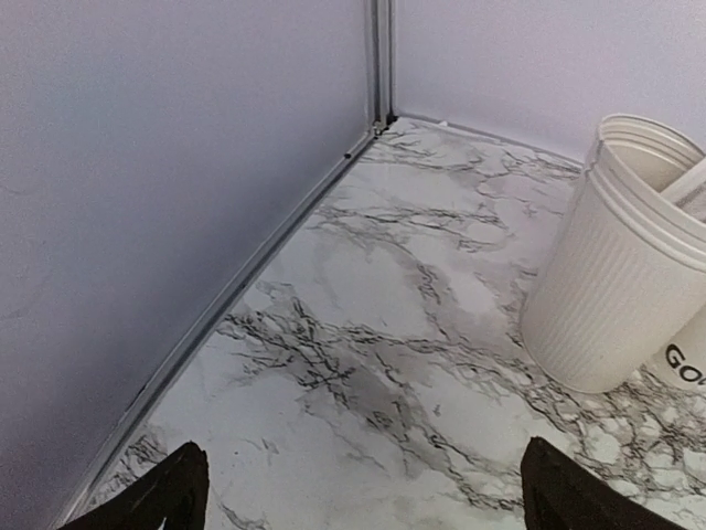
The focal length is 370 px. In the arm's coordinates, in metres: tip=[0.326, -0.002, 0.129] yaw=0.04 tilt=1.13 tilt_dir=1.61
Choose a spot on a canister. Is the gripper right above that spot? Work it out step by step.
Canister: at (618, 276)
Going straight down, the gripper lands at: (368, 503)
Error right in the image ~ 0.127 m
Error up in the image ~ 0.077 m
Image right, in the arm's axes = (cos(yaw), sin(yaw)) = (cos(0.04), sin(0.04)) = (0.999, 0.040)
Image up, in the arm's axes = (-sin(yaw), cos(yaw)) = (-0.040, 0.999)
Move = error right * image right + error up * image up = 0.127 * (0.999, 0.040) + 0.077 * (-0.040, 0.999) = (0.124, 0.082) m
New position = tip + move = (0.326, -0.002) + (0.124, 0.082) = (0.450, 0.080) m
Length of the move = sqrt(0.124**2 + 0.082**2) = 0.149 m
Lined up (within 0.02 m)? 0.149 >= 0.02, so no
